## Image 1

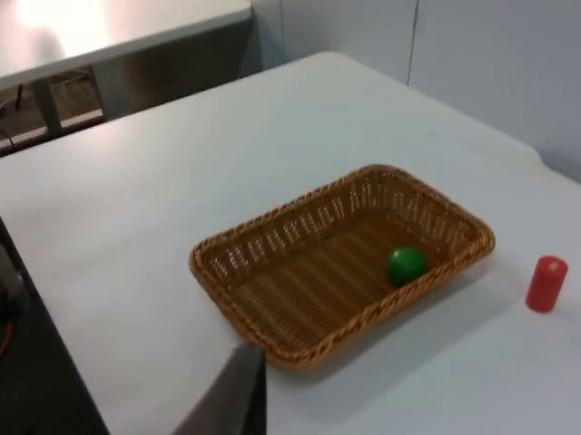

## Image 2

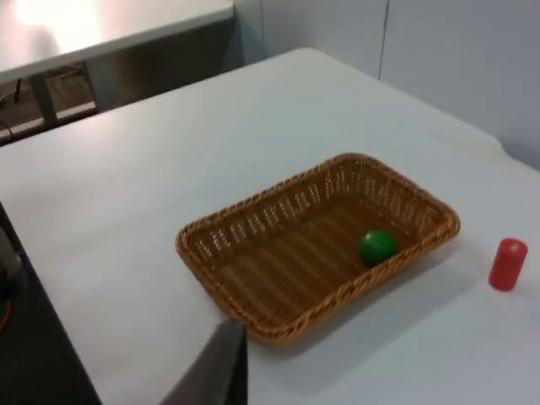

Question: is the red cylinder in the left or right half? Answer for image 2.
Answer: Right.

